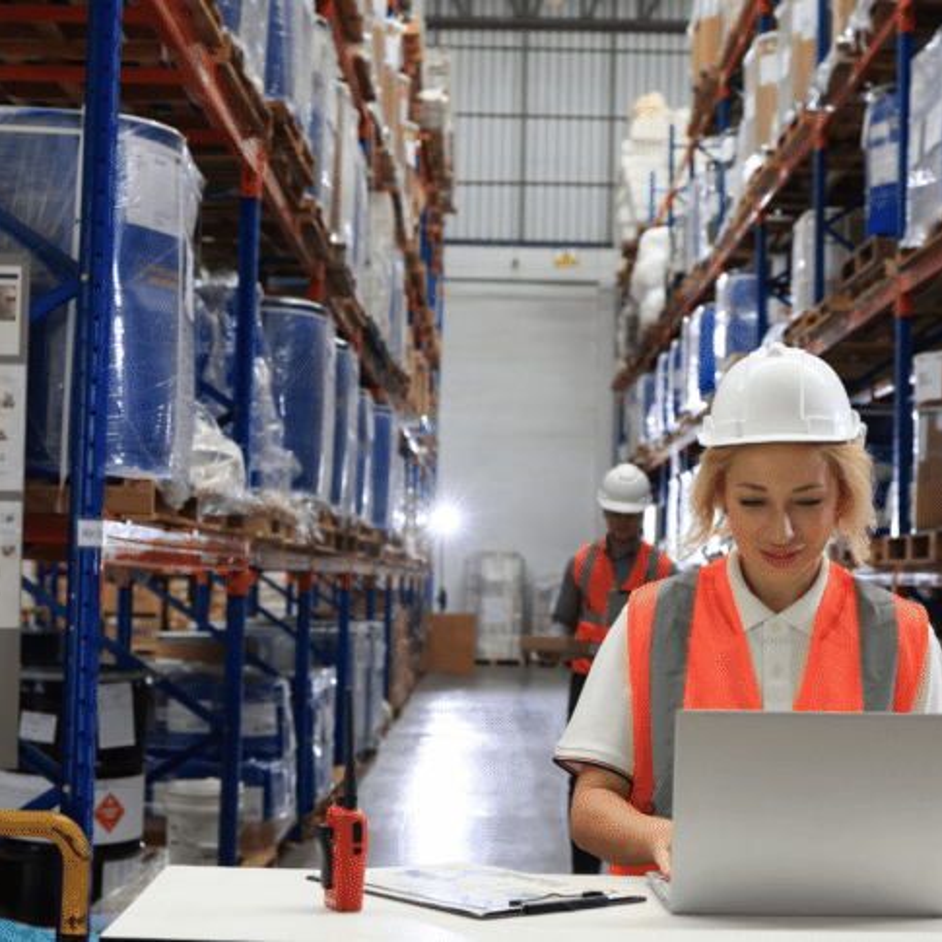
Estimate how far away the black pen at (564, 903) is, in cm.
203.5
